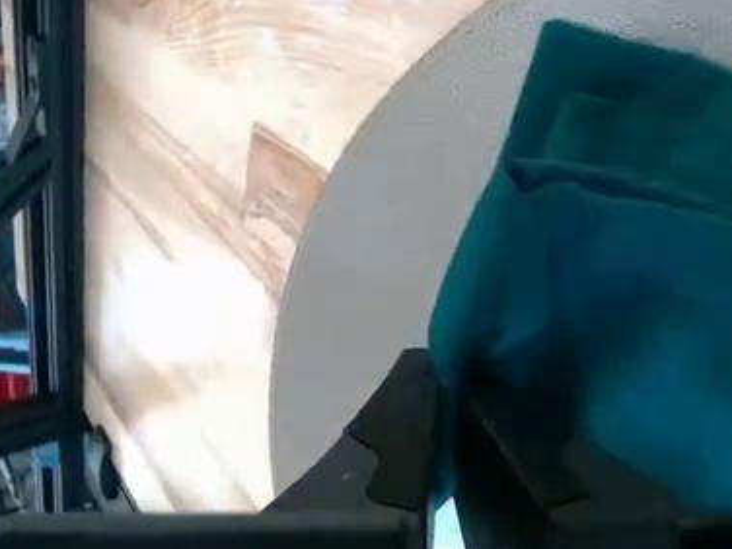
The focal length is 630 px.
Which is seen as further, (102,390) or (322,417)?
(102,390)

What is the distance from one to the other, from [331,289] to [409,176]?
0.060m

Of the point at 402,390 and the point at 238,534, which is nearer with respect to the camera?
the point at 238,534

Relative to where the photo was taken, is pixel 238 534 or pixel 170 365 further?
pixel 170 365

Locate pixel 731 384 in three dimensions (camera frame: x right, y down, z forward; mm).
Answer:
(65, 20, 110)

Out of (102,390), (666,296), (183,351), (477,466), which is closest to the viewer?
(477,466)

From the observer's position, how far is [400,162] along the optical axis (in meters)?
0.193

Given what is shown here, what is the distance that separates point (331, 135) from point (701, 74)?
12.4cm

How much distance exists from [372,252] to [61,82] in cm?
27.7

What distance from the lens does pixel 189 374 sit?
1.151 ft

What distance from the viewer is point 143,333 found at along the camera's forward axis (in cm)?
39.7

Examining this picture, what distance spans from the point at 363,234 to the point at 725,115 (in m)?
0.118

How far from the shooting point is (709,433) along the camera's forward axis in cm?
11.1

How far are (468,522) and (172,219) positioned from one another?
0.280 meters

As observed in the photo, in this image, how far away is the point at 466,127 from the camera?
17.1 centimetres

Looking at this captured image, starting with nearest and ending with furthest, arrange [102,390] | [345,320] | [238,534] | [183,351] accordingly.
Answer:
[238,534] < [345,320] < [183,351] < [102,390]

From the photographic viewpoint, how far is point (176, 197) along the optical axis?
324 mm

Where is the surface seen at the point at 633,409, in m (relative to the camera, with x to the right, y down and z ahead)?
(0.049, 0.025, 0.113)

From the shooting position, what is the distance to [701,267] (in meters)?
0.108

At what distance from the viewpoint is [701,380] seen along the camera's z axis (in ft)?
0.365

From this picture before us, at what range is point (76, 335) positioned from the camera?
0.484 m

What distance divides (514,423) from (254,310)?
0.711 feet

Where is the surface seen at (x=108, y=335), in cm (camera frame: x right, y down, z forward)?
(-18.4, 4.4, 45.3)
